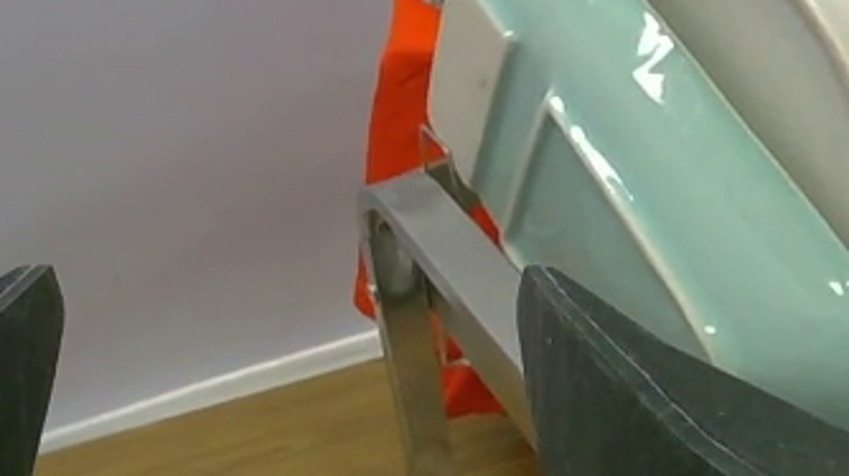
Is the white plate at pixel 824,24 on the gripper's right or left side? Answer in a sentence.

To reach the white plate at pixel 824,24, the hand has to go right.

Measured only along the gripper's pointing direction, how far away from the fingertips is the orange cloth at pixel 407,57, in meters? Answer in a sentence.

The orange cloth at pixel 407,57 lies ahead of the gripper tips, along the gripper axis, by 0.344 meters.

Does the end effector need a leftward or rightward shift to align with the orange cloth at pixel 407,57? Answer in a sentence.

With respect to the fingers, the orange cloth at pixel 407,57 is located on the right.

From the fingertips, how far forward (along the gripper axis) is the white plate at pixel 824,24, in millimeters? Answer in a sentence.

Only counting the approach direction, the white plate at pixel 824,24 is forward of the fingertip plane by 91 millimeters.

